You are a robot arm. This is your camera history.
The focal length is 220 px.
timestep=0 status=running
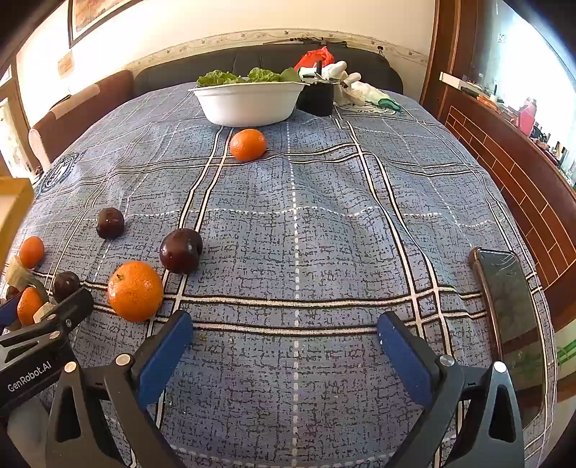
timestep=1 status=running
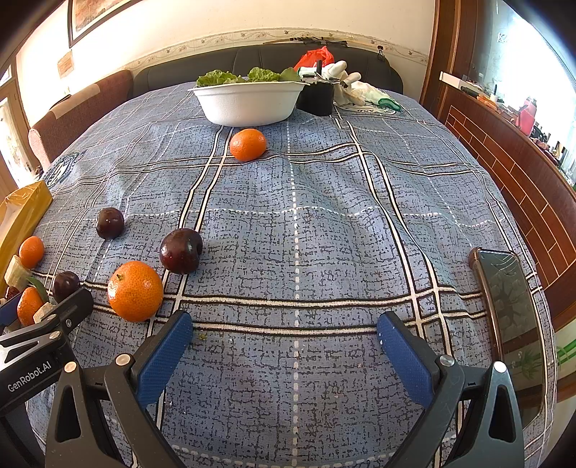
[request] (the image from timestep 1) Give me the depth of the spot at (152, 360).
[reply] 64 millimeters
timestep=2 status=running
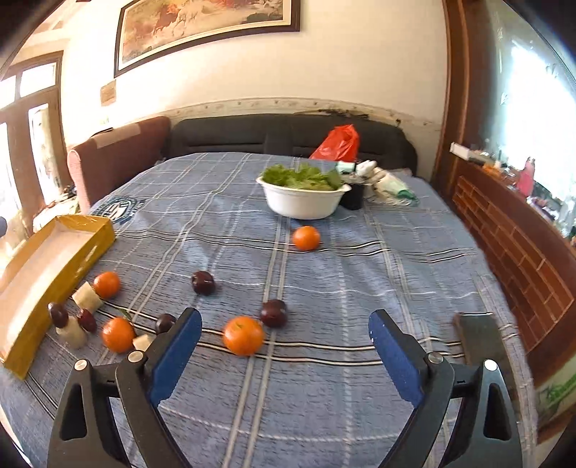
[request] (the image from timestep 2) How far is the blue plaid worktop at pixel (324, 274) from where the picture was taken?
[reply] 260 millimeters
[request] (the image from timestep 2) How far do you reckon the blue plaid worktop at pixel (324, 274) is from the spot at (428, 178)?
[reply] 1837 millimeters
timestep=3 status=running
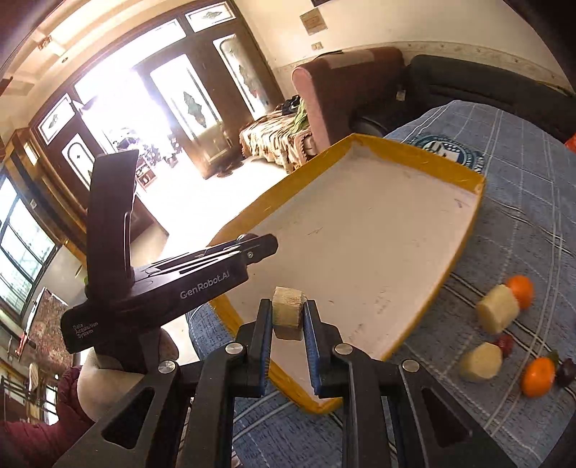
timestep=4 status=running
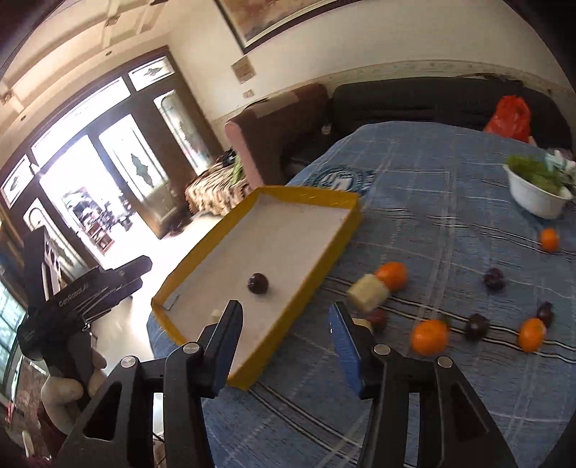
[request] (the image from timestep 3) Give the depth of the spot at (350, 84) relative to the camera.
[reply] 1038 millimeters
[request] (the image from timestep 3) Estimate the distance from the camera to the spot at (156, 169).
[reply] 3869 millimeters
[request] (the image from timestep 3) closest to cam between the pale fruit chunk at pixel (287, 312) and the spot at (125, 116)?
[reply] the pale fruit chunk at pixel (287, 312)
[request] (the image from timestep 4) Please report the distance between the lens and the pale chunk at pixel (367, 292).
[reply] 210 millimeters
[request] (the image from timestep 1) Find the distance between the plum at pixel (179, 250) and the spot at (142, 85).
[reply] 1730 millimeters
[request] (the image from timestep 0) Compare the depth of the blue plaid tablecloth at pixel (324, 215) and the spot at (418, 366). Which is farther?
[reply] the blue plaid tablecloth at pixel (324, 215)
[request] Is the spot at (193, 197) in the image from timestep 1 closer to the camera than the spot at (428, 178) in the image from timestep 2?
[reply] yes
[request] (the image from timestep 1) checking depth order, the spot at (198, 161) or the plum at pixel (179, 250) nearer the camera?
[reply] the plum at pixel (179, 250)
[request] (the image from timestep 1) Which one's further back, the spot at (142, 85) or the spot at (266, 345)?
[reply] the spot at (142, 85)
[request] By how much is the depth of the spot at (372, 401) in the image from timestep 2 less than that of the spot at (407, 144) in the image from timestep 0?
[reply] 85 millimeters
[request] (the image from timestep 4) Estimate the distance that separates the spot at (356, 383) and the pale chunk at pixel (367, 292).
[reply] 155 millimeters
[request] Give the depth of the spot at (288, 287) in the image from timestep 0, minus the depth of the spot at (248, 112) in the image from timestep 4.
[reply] -1079 millimeters
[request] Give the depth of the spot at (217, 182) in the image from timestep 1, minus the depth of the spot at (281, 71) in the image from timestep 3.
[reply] -2165 millimeters
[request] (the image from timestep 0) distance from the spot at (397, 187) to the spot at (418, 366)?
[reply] 147 millimeters
